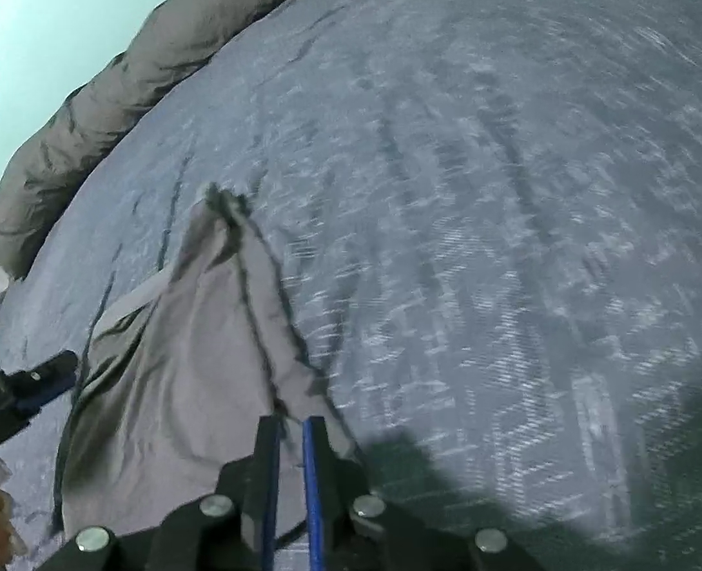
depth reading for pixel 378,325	17 cm
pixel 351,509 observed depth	8 cm
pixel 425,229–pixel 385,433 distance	9 cm
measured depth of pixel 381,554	6 cm
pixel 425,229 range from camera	18 cm
